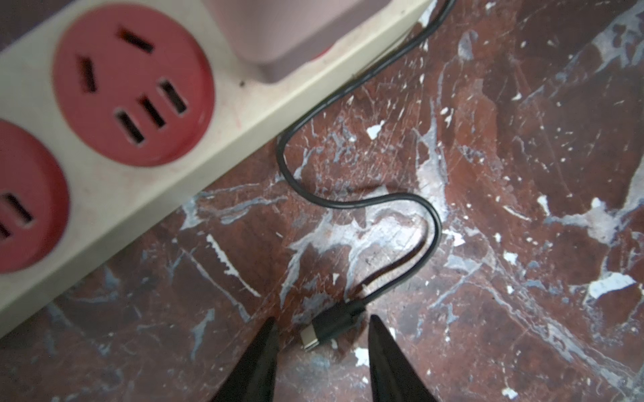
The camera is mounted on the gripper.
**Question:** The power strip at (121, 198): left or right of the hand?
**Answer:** left

